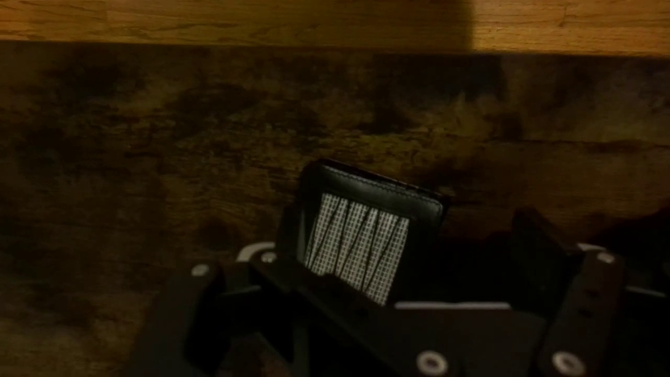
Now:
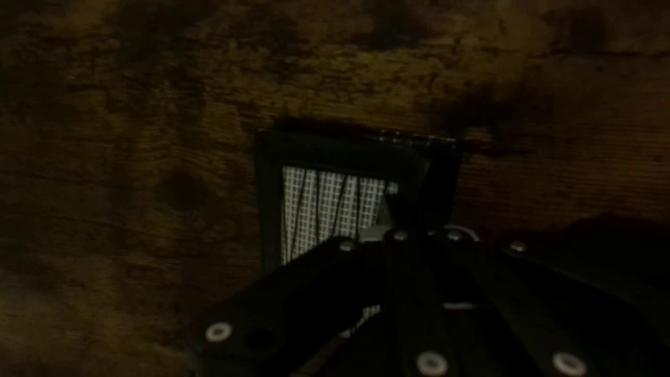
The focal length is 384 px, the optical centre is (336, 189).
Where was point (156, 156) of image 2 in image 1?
[197, 207]
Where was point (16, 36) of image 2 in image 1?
[83, 114]
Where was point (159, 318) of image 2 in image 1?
hidden
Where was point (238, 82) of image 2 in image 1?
[271, 153]
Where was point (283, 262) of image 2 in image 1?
hidden
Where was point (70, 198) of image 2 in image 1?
[114, 243]
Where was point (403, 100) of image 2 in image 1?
[393, 168]
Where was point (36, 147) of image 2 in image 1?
[87, 201]
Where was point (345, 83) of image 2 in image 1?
[351, 155]
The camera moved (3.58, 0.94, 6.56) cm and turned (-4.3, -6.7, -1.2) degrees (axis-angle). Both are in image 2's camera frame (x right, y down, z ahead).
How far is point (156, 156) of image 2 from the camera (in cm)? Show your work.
Same point in image 1: (197, 207)
Lens distortion: small
Without the rotation = (197, 207) rotated by (4.3, 6.7, 1.2) degrees = (246, 176)
Disparity in x = 246 - 156 = 90 px
Pixels from centre = 246 - 336 = -90 px
Depth = (focal length · move right - pixels from centre · move ahead) / disparity = (384 · 3.58 - (-90) · 6.56) / 90 = (1374.72 - (-590.4)) / 90 = 1965.12 / 90 = 21.8 cm
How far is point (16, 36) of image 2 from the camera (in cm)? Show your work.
Same point in image 1: (83, 114)
Lens distortion: small
Without the rotation = (83, 114) rotated by (4.3, 6.7, 1.2) degrees = (141, 85)
Disparity in x = 141 - 16 = 125 px
Pixels from centre = 141 - 336 = -195 px
Depth = (focal length · move right - pixels from centre · move ahead) / disparity = (384 · 3.58 - (-195) · 6.56) / 125 = (1374.72 - (-1279.2)) / 125 = 2653.92 / 125 = 21.2 cm
